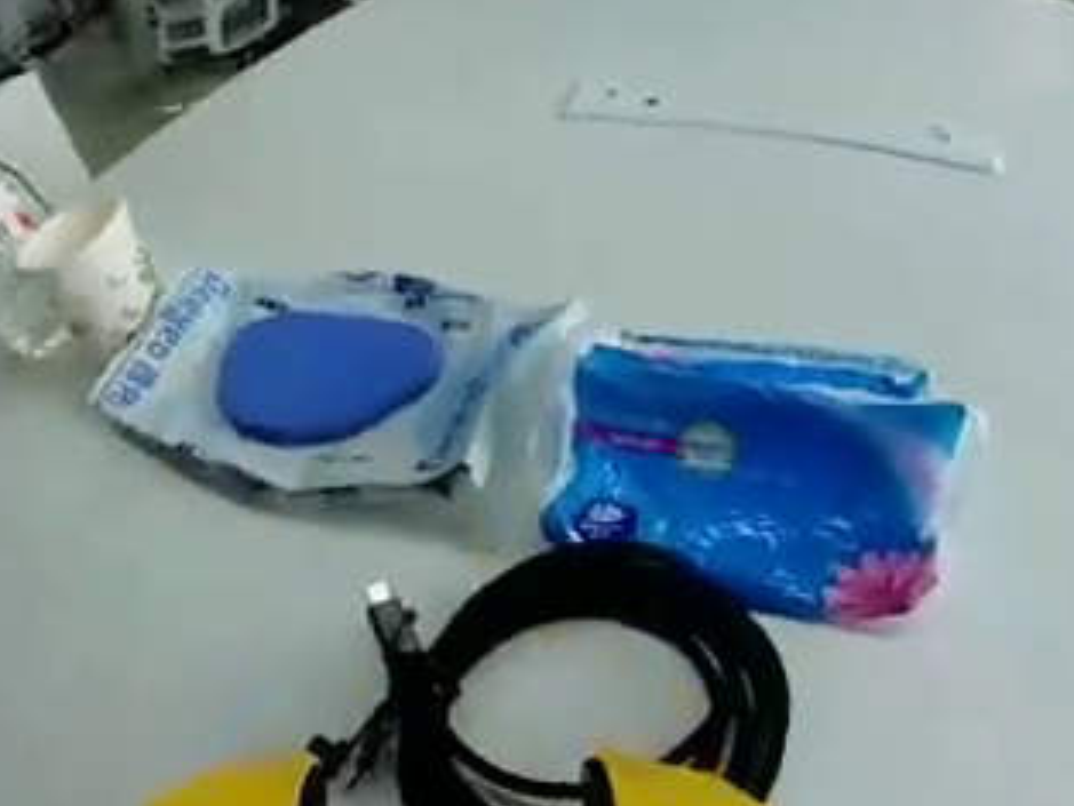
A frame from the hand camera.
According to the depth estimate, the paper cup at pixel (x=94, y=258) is 12.2 inches from the camera.
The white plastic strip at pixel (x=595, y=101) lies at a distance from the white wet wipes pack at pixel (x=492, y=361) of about 11.2 inches.
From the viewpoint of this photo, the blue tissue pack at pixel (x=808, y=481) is 8.1 inches away.
